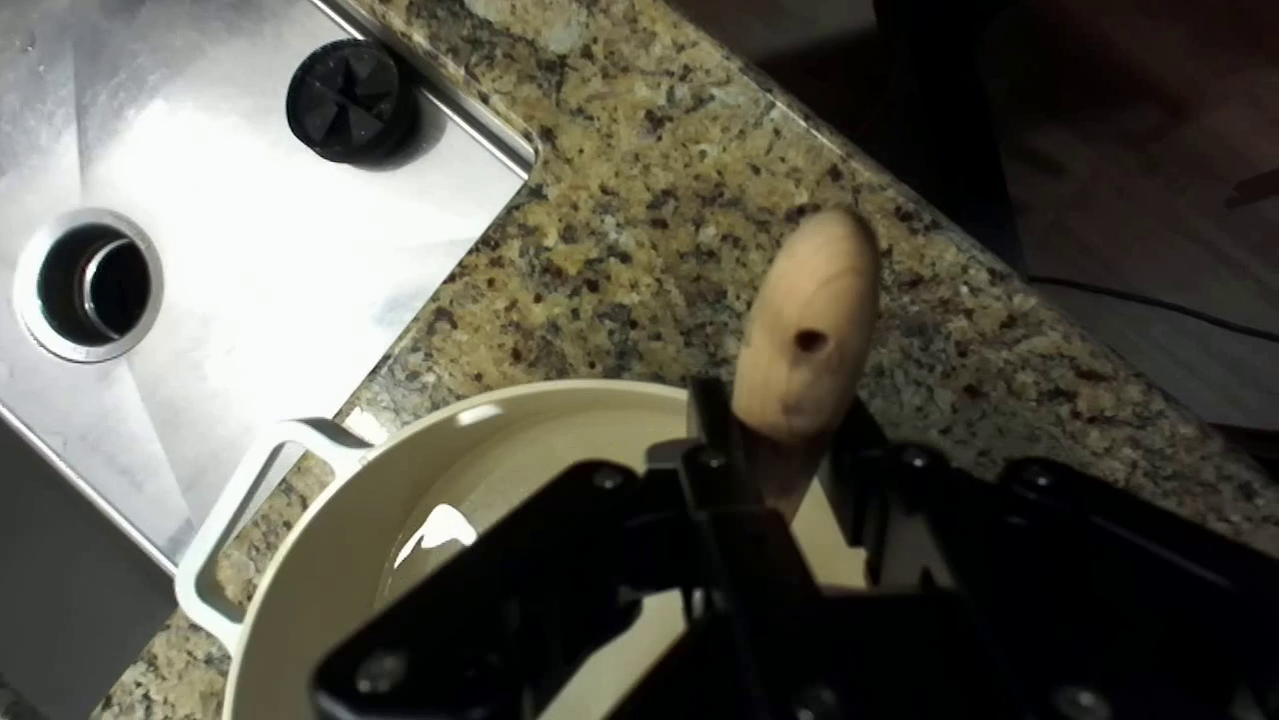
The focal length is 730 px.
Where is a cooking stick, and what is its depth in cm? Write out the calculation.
Location: (802, 374)
Edge pixels: (742, 341), (858, 380)
Span in pixels = sqrt((858 - 742)^2 + (380 - 341)^2) = 122 px
Physical span: about 2.3 cm
Distance = focal length * physical span / span in pixels = 730 * 2.3 / 122 = 13.8 cm
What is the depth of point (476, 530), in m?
0.323
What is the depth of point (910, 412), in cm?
32.6
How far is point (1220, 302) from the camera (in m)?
1.103
